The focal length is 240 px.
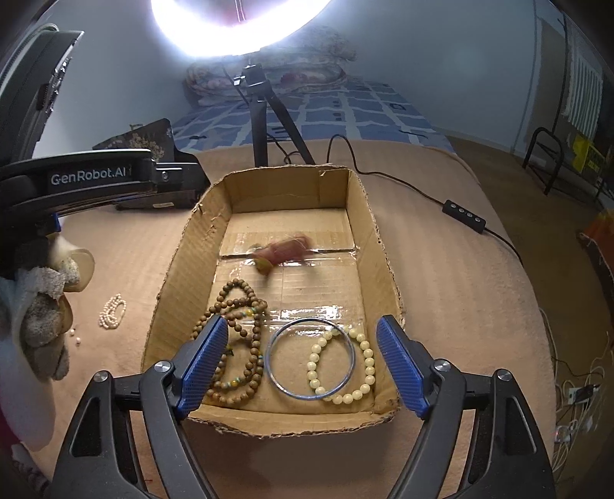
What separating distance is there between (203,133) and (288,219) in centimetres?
51.6

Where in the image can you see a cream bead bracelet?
[368,368]

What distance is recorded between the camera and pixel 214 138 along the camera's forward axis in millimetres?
549

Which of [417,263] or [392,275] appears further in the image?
[417,263]

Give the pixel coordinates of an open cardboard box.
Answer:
(383, 245)

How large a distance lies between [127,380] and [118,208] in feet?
1.535

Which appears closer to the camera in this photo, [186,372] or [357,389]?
[186,372]

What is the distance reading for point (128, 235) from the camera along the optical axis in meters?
0.315

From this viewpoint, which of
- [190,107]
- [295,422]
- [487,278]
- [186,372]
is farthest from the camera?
[190,107]

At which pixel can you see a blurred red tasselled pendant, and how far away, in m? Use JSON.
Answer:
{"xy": [282, 251], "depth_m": 0.232}

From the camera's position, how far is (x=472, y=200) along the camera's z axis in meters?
0.314

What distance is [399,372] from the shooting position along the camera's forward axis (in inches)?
3.14

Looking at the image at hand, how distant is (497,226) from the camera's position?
27.4 cm

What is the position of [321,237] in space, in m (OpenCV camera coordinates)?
(0.021, -0.020, 0.267)

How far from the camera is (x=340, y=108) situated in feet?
2.188

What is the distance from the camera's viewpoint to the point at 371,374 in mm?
159

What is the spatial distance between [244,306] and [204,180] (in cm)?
24.6

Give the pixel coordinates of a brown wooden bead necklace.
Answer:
(240, 338)

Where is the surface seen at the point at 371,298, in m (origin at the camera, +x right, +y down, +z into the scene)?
(0.059, 0.037, 0.193)

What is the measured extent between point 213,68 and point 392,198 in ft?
3.262

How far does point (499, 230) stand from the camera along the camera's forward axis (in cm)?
26.8

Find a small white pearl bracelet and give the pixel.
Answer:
[112, 310]

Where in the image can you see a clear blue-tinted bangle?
(311,359)
